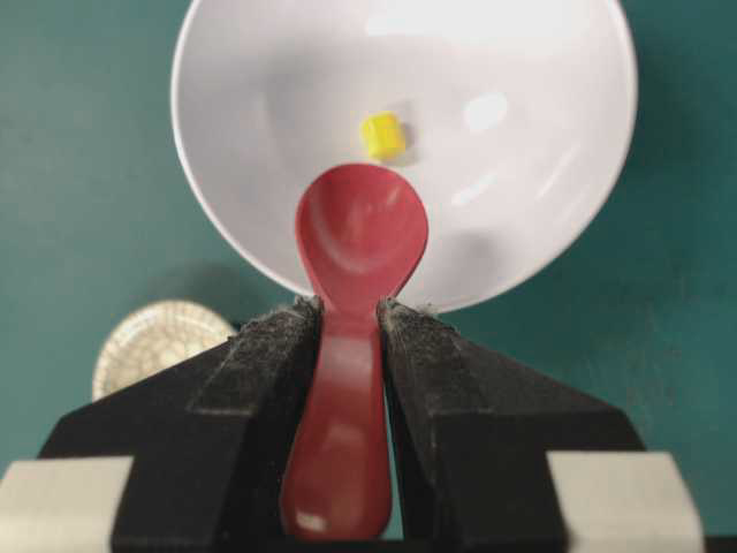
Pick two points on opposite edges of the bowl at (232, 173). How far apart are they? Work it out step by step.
True size ≈ 14.4 cm
Opposite edges: (179, 156), (625, 156)
Size in the image = 625 − 179 = 446 px
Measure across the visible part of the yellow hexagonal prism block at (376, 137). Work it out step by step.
True size ≈ 1.8 cm
Opposite edges: (361, 137), (405, 137)
Size in the image = 405 − 361 = 44 px
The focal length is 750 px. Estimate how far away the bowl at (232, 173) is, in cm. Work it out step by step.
Distance from the camera = focal length × true size / size in the image = 750 × 14.4 / 446 = 24.2 cm
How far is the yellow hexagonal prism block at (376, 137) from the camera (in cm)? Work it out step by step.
Distance from the camera = focal length × true size / size in the image = 750 × 1.8 / 44 = 30.7 cm
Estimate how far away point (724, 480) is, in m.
0.292
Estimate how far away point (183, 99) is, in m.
0.254
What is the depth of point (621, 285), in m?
0.302
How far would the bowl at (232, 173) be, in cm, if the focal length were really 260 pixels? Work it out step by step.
Distance from the camera = focal length × true size / size in the image = 260 × 14.4 / 446 = 8.4 cm
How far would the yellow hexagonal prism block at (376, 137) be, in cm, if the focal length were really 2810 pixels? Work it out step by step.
Distance from the camera = focal length × true size / size in the image = 2810 × 1.8 / 44 = 115.0 cm
